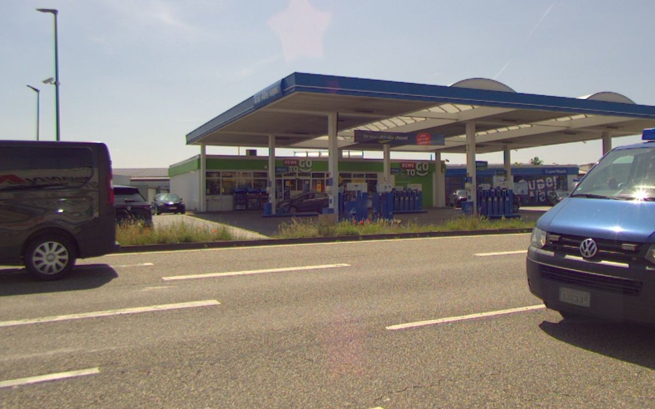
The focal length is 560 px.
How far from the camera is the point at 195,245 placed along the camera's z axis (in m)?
10.6

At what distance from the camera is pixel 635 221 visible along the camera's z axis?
18.2 ft

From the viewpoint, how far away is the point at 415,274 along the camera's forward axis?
786cm

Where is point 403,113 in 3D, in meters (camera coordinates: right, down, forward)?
(4.65, -5.34, 33.77)

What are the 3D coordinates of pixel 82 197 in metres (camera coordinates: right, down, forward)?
(-3.53, -0.09, 8.22)

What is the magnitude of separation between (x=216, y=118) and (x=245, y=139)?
1654 centimetres

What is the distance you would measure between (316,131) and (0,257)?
3377 cm

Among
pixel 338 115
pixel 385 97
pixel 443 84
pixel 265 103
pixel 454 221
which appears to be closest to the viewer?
pixel 454 221

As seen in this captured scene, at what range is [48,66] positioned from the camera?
21.0 meters

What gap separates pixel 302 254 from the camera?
9.72 meters

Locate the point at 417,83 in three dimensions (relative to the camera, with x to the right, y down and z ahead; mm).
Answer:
(3665, -4735, 22494)

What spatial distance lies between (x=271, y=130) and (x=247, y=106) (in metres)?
6.44

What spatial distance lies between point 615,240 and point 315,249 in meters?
5.59

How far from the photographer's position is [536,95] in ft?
82.9

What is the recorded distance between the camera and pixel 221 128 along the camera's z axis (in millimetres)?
37706

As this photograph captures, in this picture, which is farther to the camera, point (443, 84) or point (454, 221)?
point (443, 84)

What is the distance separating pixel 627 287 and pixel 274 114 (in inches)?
1025

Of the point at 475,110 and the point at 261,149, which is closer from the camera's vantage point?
the point at 475,110

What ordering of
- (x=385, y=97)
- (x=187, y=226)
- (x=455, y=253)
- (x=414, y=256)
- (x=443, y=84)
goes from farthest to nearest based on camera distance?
(x=385, y=97), (x=443, y=84), (x=187, y=226), (x=455, y=253), (x=414, y=256)

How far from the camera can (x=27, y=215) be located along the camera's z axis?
793 centimetres

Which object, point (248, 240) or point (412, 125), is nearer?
point (248, 240)

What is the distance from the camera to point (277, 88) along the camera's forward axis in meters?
22.0

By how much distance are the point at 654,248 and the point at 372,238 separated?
688 cm
